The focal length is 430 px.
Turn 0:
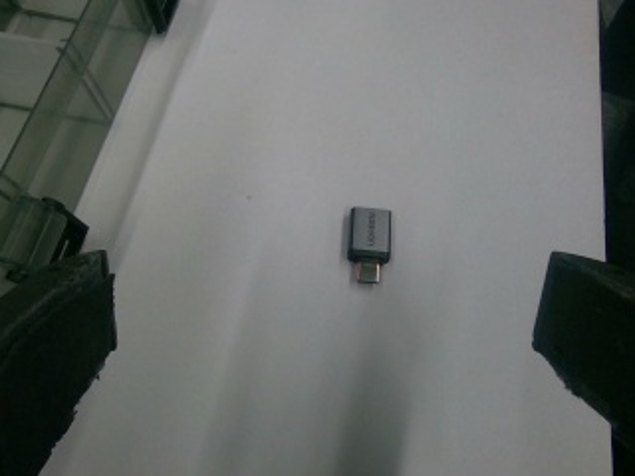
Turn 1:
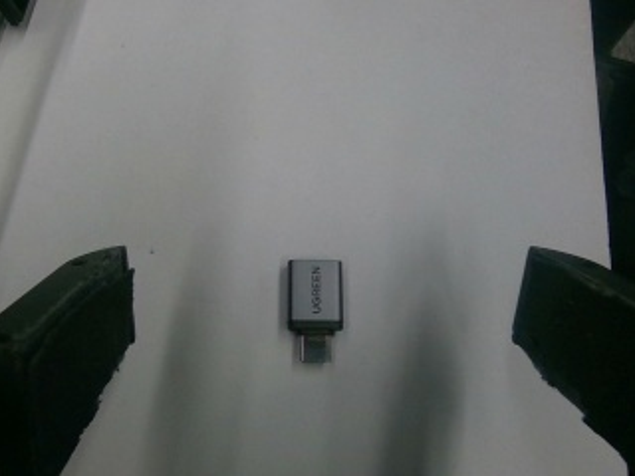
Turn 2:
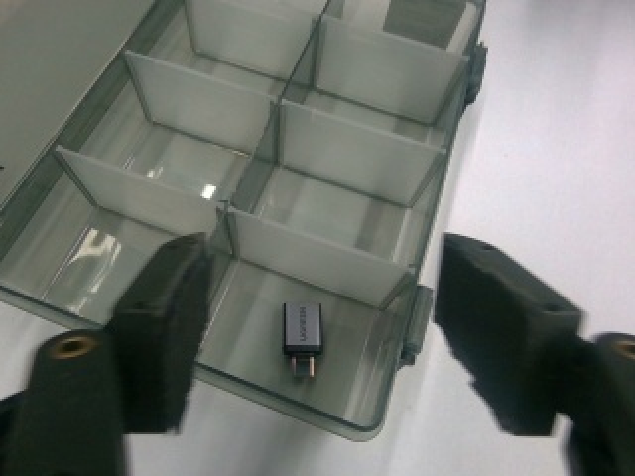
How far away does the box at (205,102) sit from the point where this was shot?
6.8 inches

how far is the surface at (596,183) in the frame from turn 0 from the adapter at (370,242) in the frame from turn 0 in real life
3.8 inches

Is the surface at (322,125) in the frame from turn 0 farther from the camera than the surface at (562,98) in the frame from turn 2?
No

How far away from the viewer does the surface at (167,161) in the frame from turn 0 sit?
6.5 inches

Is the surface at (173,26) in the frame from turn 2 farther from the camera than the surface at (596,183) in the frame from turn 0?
Yes

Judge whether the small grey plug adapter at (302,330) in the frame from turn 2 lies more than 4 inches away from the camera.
Yes

